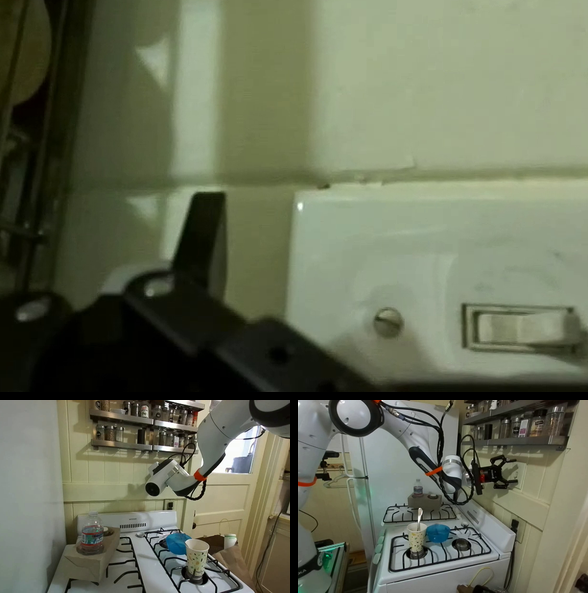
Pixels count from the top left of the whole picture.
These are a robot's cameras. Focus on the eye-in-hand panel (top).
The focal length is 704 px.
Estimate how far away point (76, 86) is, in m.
0.223
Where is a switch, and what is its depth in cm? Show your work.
Pixel: (524, 329)
Edges: (460, 326), (587, 332)
Apparent size = sqrt((587 - 460)**2 + (332 - 326)**2) = 127 px
Physical size ~ 2.8 cm
Distance from the camera = focal length * physical size / apparent size = 704 * 2.8 / 127 = 15.5 cm
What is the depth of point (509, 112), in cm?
19.1
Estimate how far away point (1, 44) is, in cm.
19.8
